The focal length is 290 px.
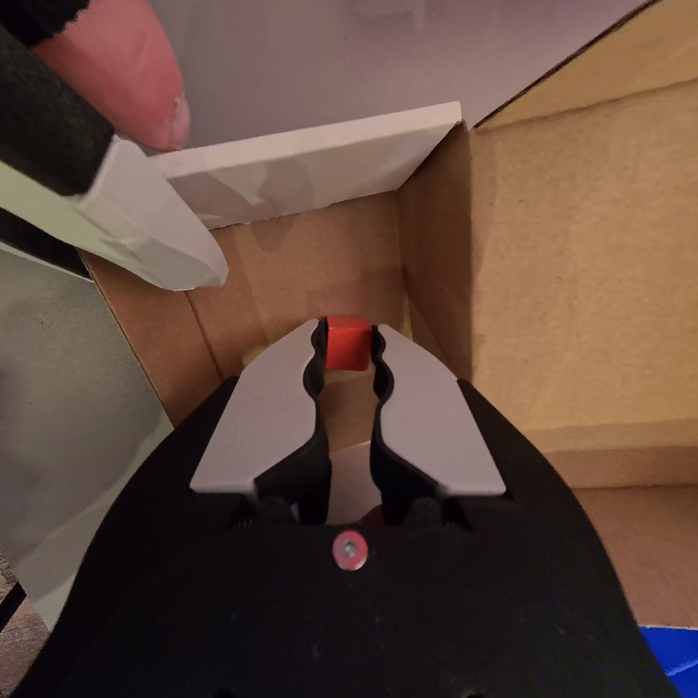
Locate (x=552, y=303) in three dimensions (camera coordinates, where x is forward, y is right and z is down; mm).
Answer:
(99, 69, -15)

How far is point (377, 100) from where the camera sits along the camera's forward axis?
0.12 m

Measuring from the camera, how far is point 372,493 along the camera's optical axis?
204 millimetres

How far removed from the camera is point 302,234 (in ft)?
0.43

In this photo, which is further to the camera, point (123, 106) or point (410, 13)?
point (410, 13)

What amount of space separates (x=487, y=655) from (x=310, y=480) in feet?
0.14

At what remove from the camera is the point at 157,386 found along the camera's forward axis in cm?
9.3

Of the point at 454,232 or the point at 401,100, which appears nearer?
the point at 454,232

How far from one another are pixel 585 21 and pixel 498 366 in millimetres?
154

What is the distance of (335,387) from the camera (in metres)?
0.17

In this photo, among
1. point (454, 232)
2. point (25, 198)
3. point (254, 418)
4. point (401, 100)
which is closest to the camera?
point (25, 198)

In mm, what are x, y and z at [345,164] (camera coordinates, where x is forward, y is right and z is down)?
(89, -1, -56)

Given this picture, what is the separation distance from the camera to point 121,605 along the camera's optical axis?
1.69 inches

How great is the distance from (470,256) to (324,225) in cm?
6.7

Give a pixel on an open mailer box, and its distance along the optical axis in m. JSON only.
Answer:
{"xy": [566, 264], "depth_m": 0.093}

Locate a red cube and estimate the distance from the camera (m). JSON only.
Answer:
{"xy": [347, 347], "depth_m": 0.130}

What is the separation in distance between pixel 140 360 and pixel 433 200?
11.1cm

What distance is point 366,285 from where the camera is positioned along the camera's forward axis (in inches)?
5.74

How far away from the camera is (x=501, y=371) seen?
0.11m
